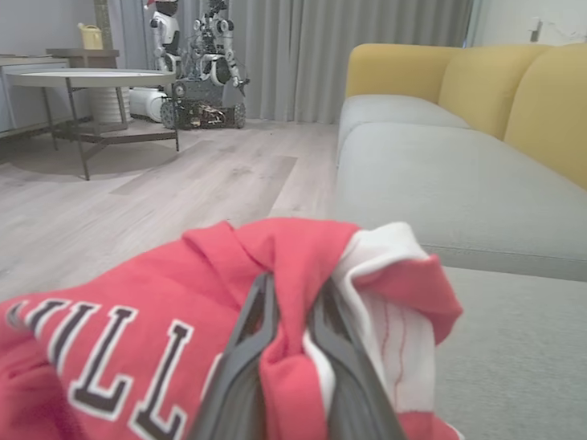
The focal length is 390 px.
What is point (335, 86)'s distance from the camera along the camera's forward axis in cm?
369.8

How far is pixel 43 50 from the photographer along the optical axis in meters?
2.75

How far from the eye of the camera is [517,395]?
10.42 inches

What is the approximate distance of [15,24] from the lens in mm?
2488

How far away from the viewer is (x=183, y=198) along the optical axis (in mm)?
1713

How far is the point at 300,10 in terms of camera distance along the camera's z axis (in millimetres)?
3510

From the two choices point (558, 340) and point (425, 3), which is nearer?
point (558, 340)

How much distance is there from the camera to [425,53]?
2683 millimetres

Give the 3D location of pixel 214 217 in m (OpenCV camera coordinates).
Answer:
(-0.311, -0.010, 1.542)

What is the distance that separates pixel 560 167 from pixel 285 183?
3.929ft

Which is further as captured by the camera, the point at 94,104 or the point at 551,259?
the point at 94,104

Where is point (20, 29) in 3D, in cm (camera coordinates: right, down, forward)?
(-175.4, -122.9, 253.8)

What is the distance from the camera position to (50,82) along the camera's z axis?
178.9 cm

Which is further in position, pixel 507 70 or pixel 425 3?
pixel 425 3

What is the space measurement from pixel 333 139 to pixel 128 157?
59.27 inches

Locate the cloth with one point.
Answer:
[116,362]

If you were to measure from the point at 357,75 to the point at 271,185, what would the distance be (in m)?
1.38

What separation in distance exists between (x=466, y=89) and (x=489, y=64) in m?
0.26
